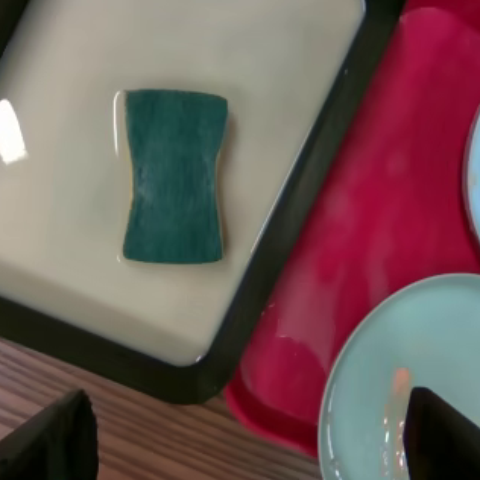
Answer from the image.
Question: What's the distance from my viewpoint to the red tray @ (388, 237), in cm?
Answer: 31.1 cm

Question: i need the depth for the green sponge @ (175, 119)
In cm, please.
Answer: 25.2 cm

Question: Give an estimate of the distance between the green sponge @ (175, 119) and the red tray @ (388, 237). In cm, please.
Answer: 15.1 cm

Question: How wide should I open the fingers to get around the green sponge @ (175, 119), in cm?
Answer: 4.3 cm

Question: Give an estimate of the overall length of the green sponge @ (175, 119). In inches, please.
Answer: 3.4 in

